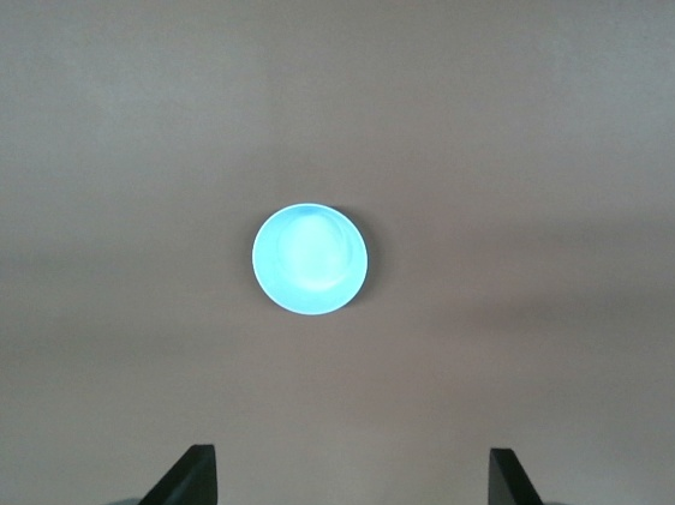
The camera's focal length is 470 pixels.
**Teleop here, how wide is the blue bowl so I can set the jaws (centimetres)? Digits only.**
12.1

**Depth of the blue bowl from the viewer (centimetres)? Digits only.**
52.6

